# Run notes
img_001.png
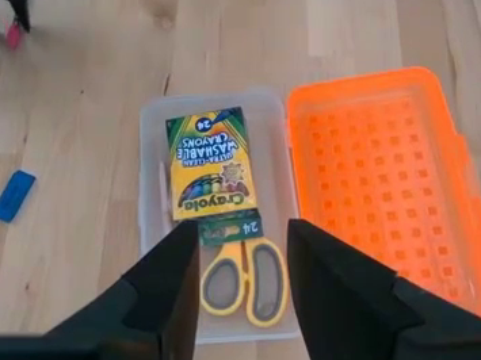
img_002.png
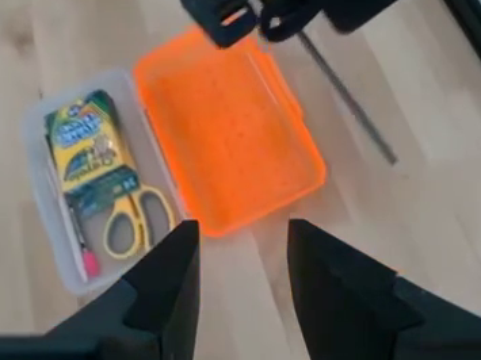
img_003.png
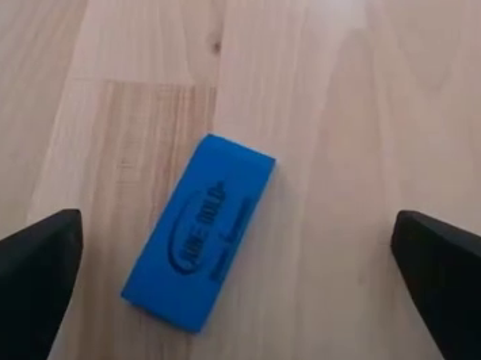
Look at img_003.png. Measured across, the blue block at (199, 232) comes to 19 mm.
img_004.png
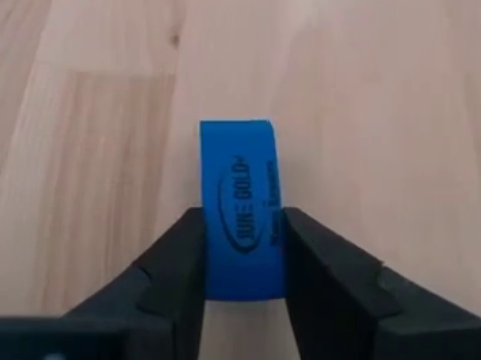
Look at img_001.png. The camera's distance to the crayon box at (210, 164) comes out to 378 mm.
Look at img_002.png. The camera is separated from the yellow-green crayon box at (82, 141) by 450 mm.
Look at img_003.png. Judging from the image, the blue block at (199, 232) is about 44 mm long.
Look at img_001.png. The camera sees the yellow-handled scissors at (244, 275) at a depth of 372 mm.
